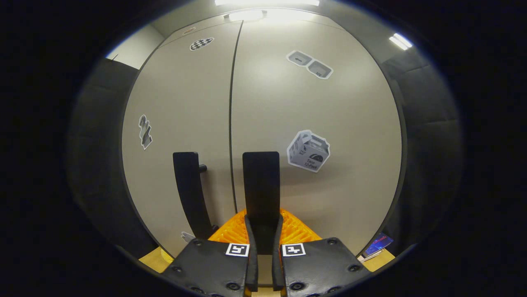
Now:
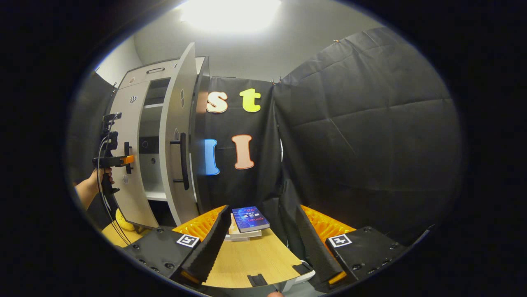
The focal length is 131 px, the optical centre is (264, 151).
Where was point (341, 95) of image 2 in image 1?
out of view
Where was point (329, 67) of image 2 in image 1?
out of view
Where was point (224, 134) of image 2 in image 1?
hidden
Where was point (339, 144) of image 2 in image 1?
out of view
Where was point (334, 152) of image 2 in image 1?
out of view
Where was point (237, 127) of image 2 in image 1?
hidden
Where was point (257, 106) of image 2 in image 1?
hidden
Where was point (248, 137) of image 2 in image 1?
hidden
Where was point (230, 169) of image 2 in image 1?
hidden
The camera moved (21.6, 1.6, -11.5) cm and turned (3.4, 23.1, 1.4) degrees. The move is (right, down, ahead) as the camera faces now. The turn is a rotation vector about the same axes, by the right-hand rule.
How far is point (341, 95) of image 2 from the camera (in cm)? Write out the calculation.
Match in image 1: out of view, so can't triangulate
Estimated depth ≈ 26.8 cm
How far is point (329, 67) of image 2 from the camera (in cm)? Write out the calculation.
Match in image 1: out of view, so can't triangulate
Estimated depth ≈ 27.3 cm
